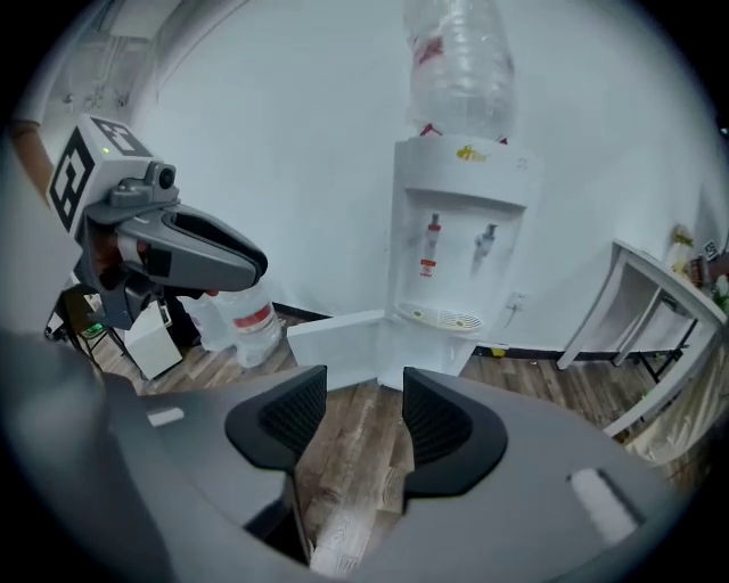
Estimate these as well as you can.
Determine the additional camera distance of the spot at pixel (318, 296) over the spot at pixel (289, 426). A rough figure will do. -> The offset in depth of the spot at pixel (318, 296) relative to the spot at pixel (289, 426) is 34 inches.
what depth is the spot at pixel (395, 254) at
A rough figure will do. -> The spot at pixel (395, 254) has a depth from the camera of 15 inches.
how far is it the spot at pixel (289, 426) to the spot at pixel (396, 351)
A rough figure will do. -> In the real scene, the spot at pixel (289, 426) and the spot at pixel (396, 351) are separated by 22 inches, point to point.
